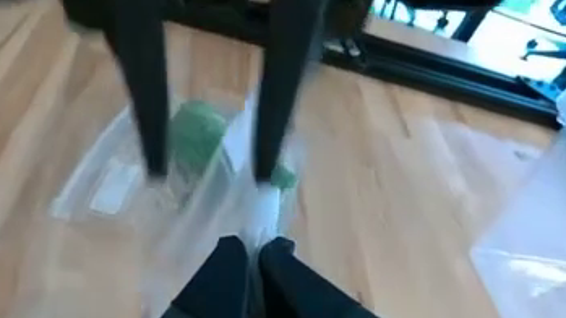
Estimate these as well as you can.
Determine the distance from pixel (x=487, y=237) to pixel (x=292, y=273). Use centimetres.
40.8

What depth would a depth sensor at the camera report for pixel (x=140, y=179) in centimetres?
37.3

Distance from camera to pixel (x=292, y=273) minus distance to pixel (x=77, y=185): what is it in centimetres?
-26.4

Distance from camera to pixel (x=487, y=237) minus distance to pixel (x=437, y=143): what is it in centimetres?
-11.9

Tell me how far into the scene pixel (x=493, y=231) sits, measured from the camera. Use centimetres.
44.8

